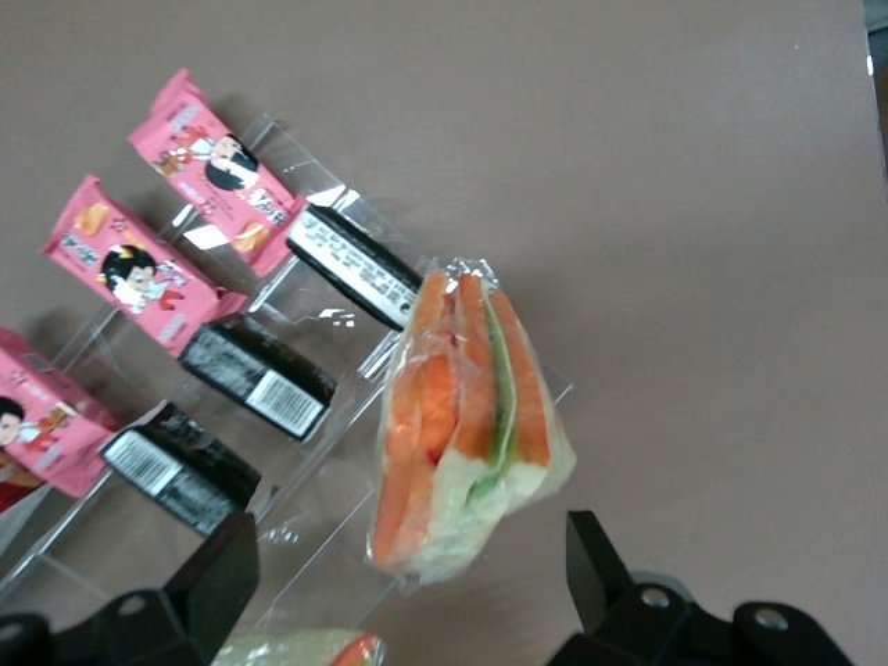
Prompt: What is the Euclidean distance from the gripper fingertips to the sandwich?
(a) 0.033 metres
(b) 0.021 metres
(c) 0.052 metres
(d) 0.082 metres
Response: (a)

